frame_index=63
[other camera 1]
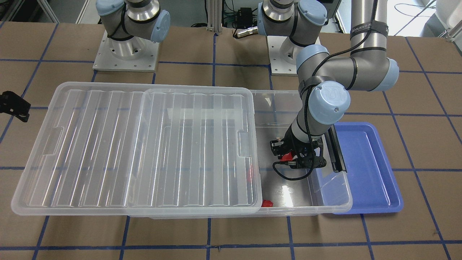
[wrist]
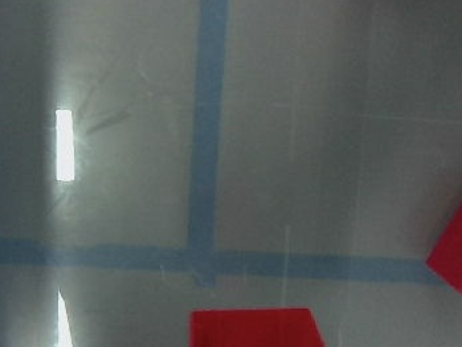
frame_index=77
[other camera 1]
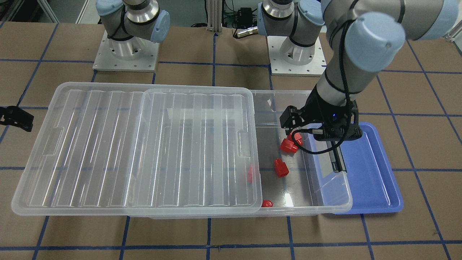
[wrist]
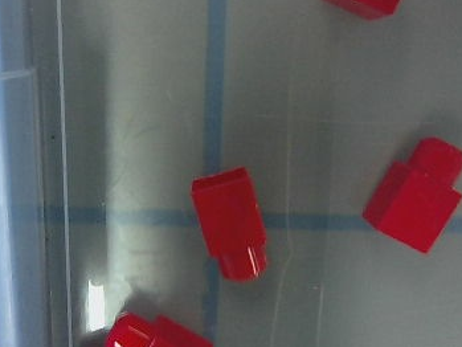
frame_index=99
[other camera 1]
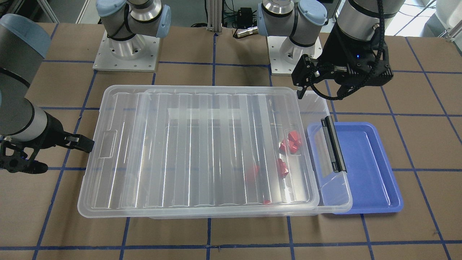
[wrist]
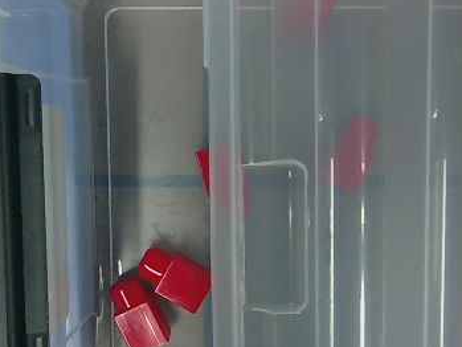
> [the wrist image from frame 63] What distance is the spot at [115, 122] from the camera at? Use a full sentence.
Looking through the camera, the spot at [115, 122] is about 22.2 cm away.
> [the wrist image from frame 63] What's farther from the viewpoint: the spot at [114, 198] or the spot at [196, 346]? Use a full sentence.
Of the spot at [114, 198] and the spot at [196, 346], the one with the larger depth is the spot at [114, 198].
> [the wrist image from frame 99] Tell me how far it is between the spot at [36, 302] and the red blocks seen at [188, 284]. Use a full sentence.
distance from the spot at [36, 302] to the red blocks seen at [188, 284] is roughly 15.9 cm
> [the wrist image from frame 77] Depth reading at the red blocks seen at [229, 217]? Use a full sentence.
From where the picture was taken, the red blocks seen at [229, 217] are about 31.4 cm away.
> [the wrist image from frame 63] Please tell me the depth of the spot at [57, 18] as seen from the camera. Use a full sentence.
By my estimate, the spot at [57, 18] is 21.4 cm from the camera.
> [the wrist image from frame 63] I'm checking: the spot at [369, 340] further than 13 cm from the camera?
Yes
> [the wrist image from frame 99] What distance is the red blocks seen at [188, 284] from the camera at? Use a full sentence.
Measured from the camera, the red blocks seen at [188, 284] are 46.7 cm away.
